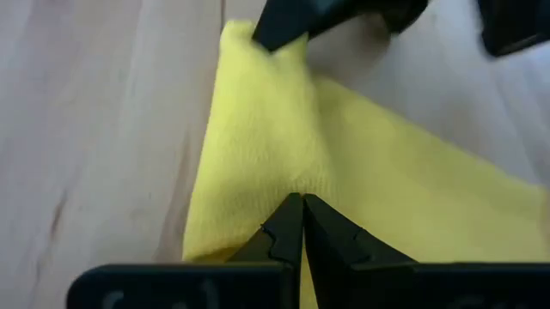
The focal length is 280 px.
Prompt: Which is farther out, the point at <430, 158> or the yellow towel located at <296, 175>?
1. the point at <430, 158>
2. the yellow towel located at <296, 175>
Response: 1. the point at <430, 158>

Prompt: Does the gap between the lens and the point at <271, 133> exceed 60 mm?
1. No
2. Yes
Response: 2. Yes

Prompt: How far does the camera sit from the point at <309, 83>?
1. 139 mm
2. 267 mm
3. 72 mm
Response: 1. 139 mm

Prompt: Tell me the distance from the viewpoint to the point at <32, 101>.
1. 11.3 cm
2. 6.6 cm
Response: 1. 11.3 cm

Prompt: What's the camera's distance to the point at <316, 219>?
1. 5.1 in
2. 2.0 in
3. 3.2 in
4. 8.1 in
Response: 3. 3.2 in

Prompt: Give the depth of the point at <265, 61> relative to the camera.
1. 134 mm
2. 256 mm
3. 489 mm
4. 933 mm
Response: 1. 134 mm

